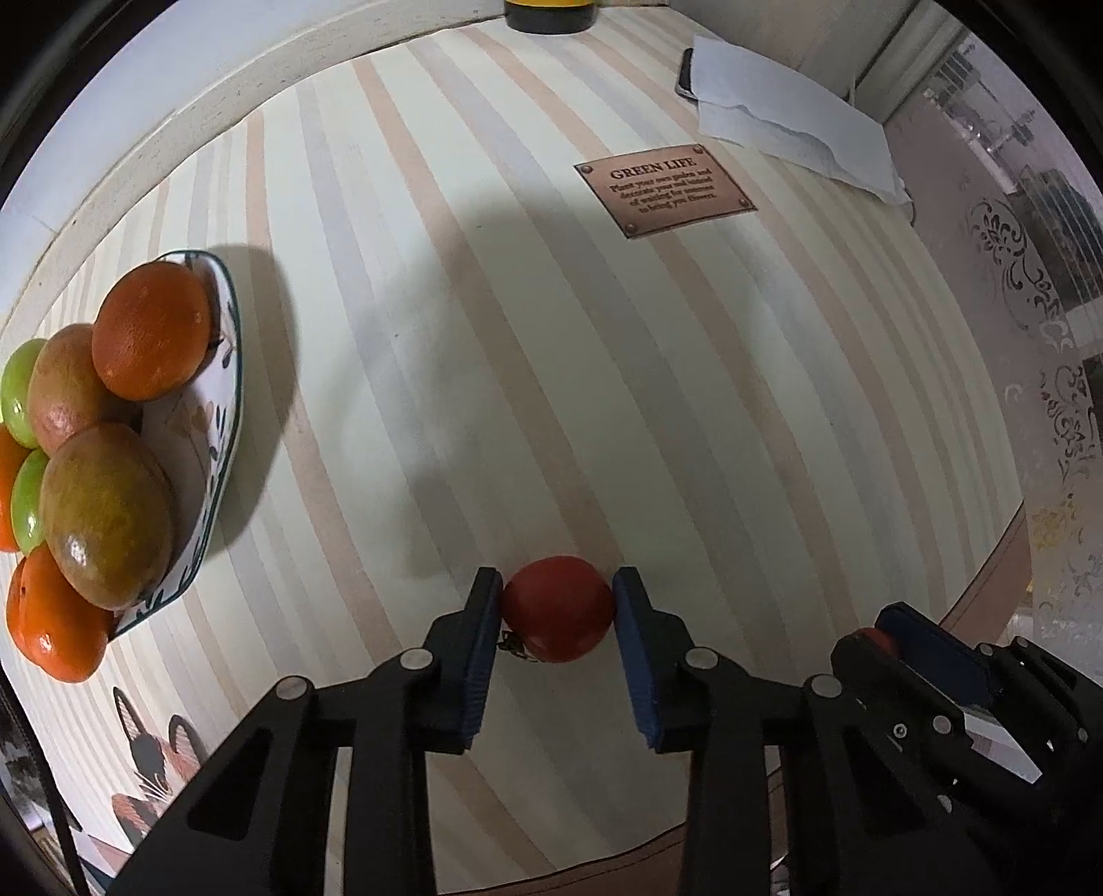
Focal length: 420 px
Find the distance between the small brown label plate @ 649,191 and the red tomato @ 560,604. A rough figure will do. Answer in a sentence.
The vector from the small brown label plate @ 649,191 to the red tomato @ 560,604 has a length of 17 cm.
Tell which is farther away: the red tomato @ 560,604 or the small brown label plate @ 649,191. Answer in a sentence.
Depth comparison of the red tomato @ 560,604 and the small brown label plate @ 649,191: the farther is the small brown label plate.
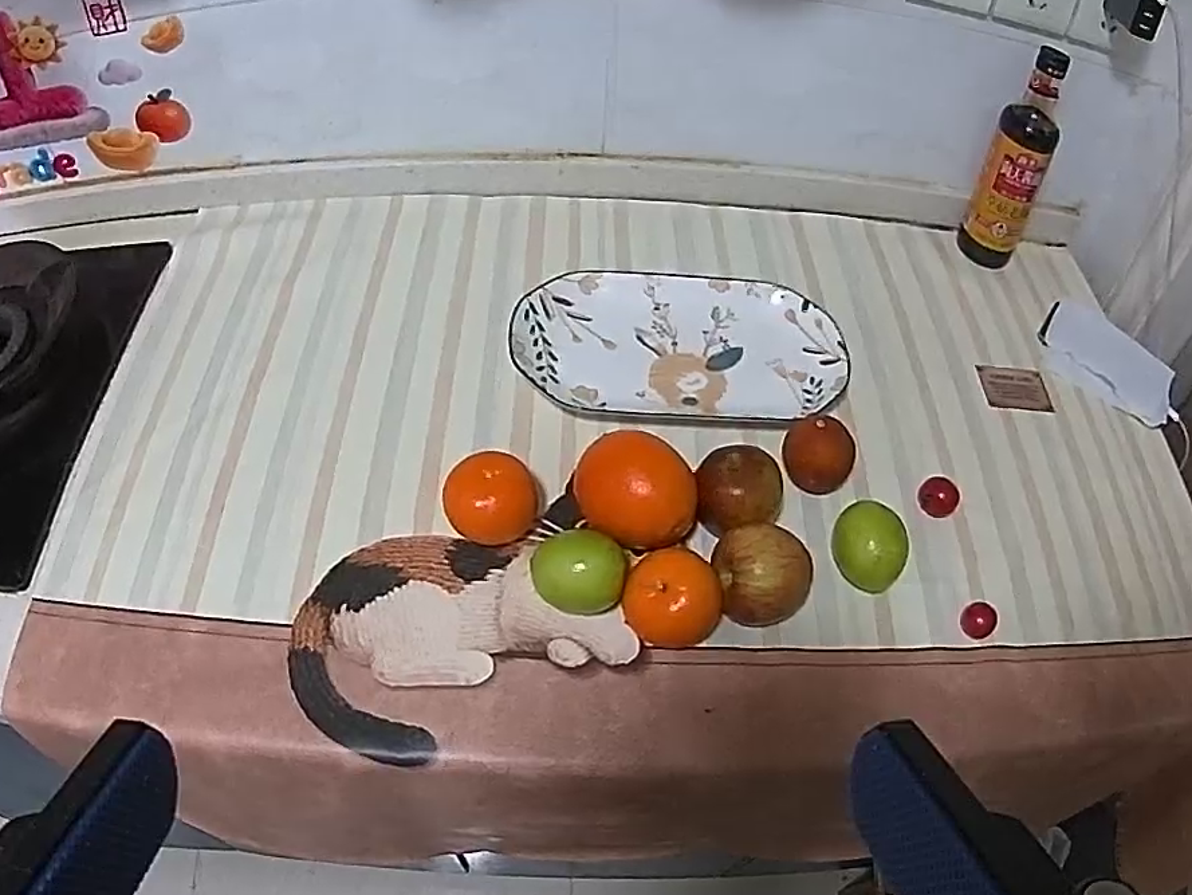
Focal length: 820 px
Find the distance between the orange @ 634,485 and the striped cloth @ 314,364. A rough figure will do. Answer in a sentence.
The vector from the orange @ 634,485 to the striped cloth @ 314,364 has a length of 31 cm.
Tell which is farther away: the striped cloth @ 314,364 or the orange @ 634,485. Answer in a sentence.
Depth comparison of the striped cloth @ 314,364 and the orange @ 634,485: the farther is the striped cloth.
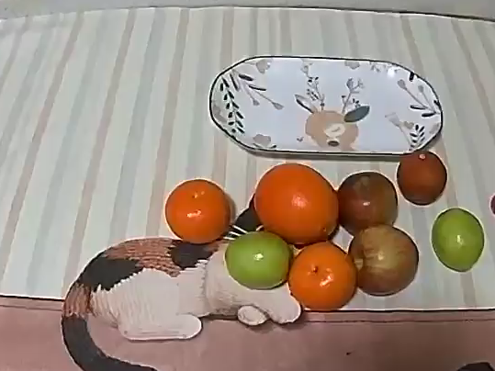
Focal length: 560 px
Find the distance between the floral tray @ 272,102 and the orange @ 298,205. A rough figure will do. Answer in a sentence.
The vector from the floral tray @ 272,102 to the orange @ 298,205 has a length of 20 cm.
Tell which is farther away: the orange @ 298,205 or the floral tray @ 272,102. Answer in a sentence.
Depth comparison of the orange @ 298,205 and the floral tray @ 272,102: the farther is the floral tray.
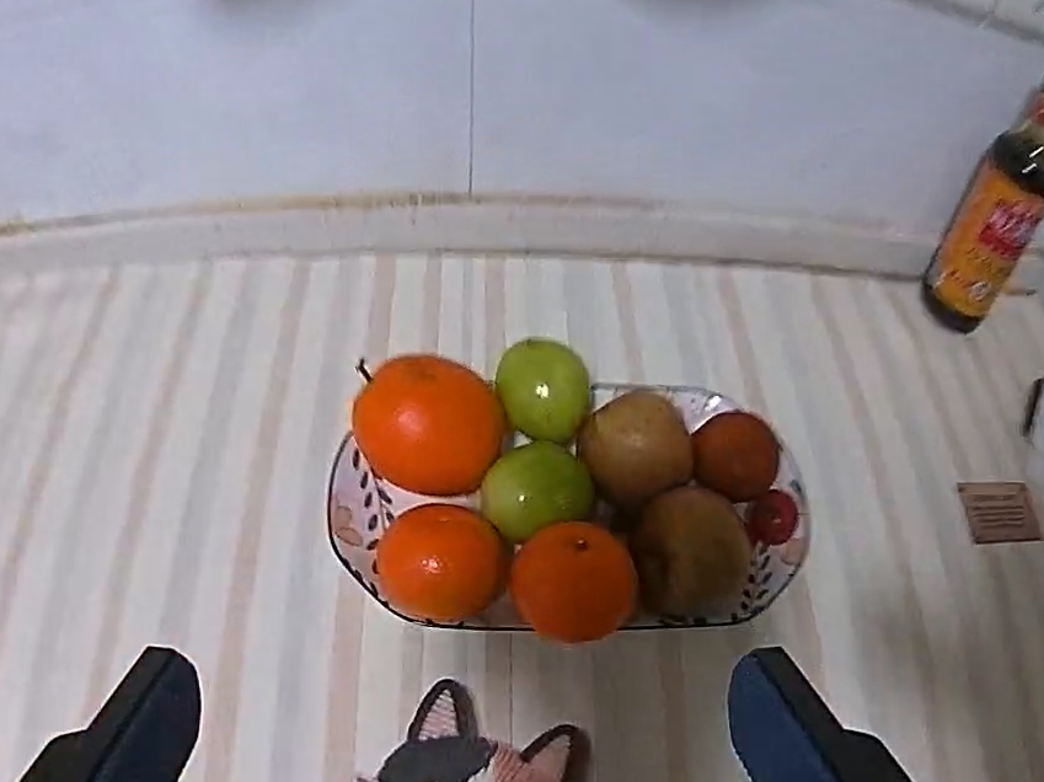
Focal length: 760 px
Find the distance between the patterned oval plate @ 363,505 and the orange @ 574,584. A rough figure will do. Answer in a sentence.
The vector from the patterned oval plate @ 363,505 to the orange @ 574,584 has a length of 14 cm.
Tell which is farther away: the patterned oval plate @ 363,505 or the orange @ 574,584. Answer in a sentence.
Depth comparison of the patterned oval plate @ 363,505 and the orange @ 574,584: the farther is the patterned oval plate.
